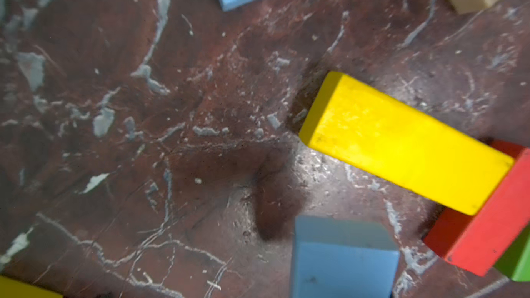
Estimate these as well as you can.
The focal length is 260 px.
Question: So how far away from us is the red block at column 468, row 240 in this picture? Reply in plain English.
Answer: Along the camera's viewing axis, the red block at column 468, row 240 is 127 millimeters out.

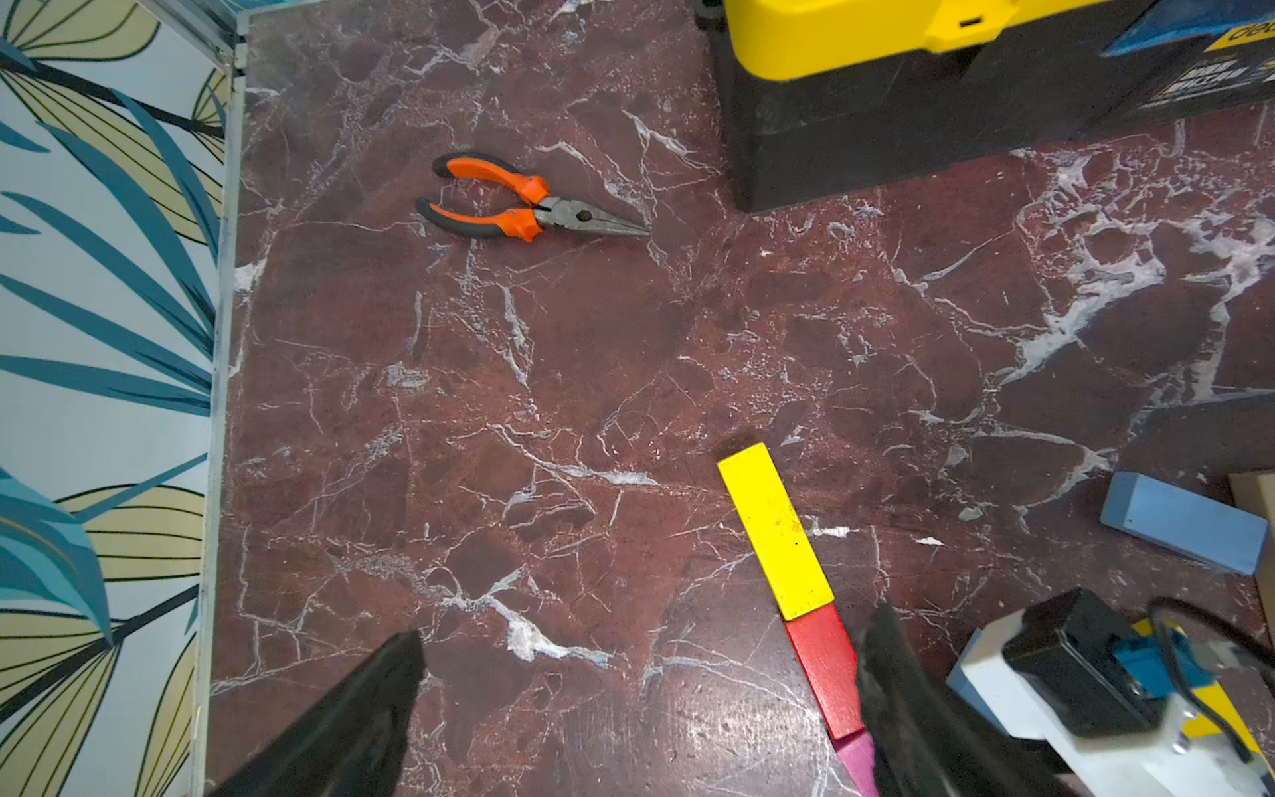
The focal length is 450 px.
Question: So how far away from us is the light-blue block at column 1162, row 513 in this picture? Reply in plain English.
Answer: Along the camera's viewing axis, the light-blue block at column 1162, row 513 is 233 millimeters out.

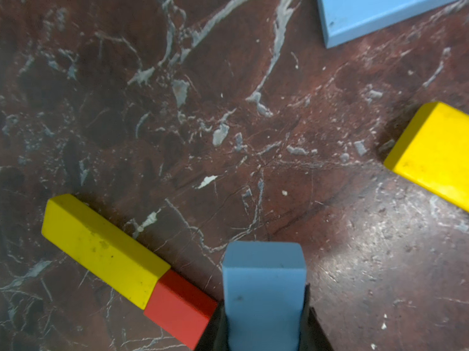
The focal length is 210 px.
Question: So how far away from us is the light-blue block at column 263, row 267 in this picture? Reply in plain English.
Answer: Along the camera's viewing axis, the light-blue block at column 263, row 267 is 72 millimeters out.

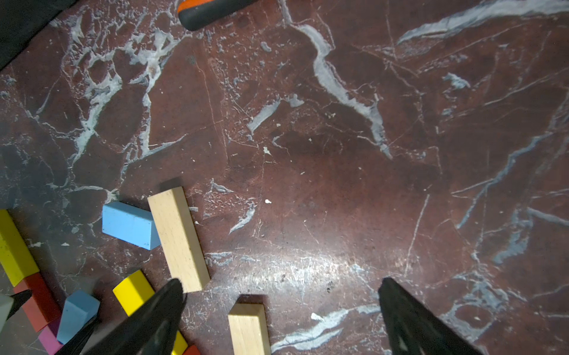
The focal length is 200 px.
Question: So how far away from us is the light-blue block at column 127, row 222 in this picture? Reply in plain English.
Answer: Along the camera's viewing axis, the light-blue block at column 127, row 222 is 193 millimeters out.

